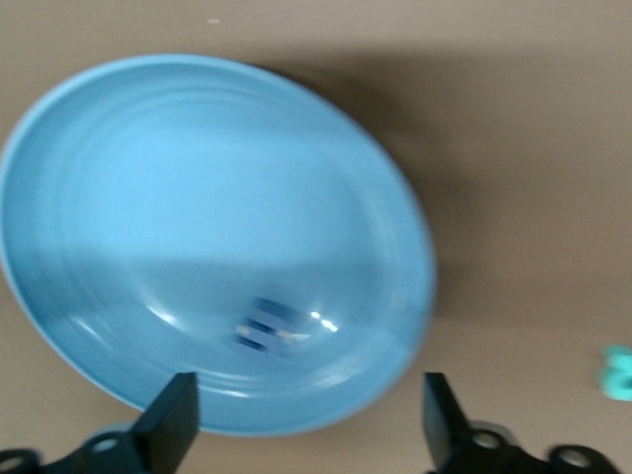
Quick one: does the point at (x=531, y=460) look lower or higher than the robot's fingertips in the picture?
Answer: In the picture, the point at (x=531, y=460) appears lower than the robot's fingertips.
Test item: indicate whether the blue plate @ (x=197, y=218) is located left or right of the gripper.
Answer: From what I can see, left.
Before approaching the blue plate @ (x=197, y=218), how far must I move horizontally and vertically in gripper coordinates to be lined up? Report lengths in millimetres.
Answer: You'd move 56 millimetres left and 61 millimetres up.
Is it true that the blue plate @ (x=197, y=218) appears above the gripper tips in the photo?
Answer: Yes.
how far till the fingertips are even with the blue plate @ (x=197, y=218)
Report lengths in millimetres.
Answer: About 45 millimetres, forward only.
